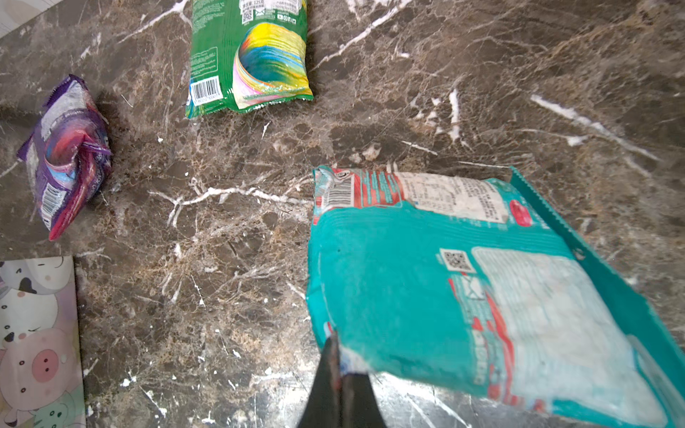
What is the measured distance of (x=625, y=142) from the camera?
0.16 meters

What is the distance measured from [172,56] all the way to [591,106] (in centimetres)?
40.4

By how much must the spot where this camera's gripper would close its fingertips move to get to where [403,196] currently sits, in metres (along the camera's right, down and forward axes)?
(0.039, -0.059, 0.054)

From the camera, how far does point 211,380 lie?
232 millimetres

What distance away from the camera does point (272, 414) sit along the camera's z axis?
0.21 meters

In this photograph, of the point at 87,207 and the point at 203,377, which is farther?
the point at 87,207

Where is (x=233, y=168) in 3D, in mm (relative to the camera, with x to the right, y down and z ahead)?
(-111, -41, 245)

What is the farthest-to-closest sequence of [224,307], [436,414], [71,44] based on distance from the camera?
[71,44]
[224,307]
[436,414]

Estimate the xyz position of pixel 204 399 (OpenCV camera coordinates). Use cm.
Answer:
(-13.4, 17.1, 23.3)

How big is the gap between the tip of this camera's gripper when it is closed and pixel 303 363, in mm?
141

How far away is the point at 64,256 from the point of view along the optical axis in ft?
0.94

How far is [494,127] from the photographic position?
184mm

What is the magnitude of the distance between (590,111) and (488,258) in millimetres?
141

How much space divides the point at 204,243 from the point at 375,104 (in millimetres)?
211

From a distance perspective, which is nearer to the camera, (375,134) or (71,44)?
(375,134)

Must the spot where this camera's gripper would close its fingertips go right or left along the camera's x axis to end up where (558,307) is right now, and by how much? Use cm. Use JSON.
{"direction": "right", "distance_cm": 9.9}

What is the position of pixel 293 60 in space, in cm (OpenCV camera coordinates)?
(-4.3, -12.2, 20.8)

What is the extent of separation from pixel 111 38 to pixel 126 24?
0.03m

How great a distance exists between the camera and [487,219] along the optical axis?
0.464ft

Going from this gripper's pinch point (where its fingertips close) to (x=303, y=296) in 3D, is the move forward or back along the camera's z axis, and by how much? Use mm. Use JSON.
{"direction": "forward", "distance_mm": 120}

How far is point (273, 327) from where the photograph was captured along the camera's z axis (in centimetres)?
22.0

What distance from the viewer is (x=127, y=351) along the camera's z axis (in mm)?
263

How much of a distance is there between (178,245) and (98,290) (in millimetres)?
127

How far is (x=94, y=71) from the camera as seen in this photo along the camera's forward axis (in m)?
0.32

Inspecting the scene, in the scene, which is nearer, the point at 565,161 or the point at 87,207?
the point at 565,161

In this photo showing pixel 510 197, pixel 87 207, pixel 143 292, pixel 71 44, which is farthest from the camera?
pixel 71 44

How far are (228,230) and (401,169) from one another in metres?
0.18
